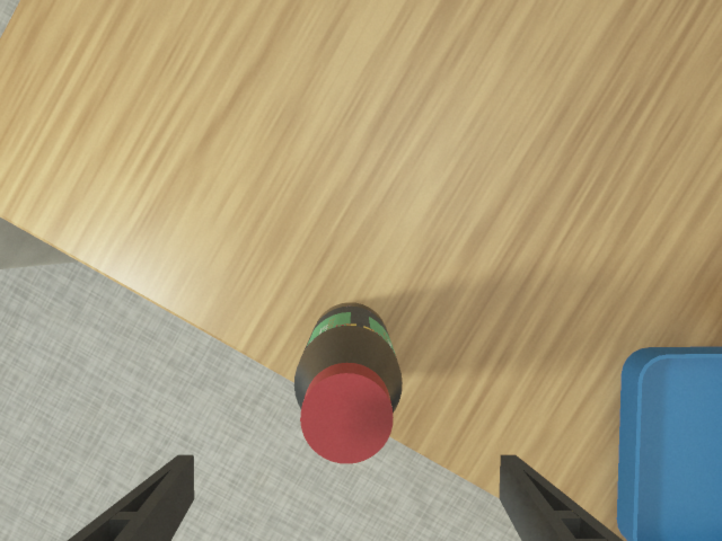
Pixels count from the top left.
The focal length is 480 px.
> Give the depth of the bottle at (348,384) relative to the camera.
0.155m
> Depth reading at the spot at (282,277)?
0.271m
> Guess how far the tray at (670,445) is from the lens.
0.278m
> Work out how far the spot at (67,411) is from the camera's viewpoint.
0.891m
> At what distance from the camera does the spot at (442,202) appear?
0.269m
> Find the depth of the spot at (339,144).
0.266m
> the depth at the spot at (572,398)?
0.278m
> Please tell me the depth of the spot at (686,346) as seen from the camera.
0.277m
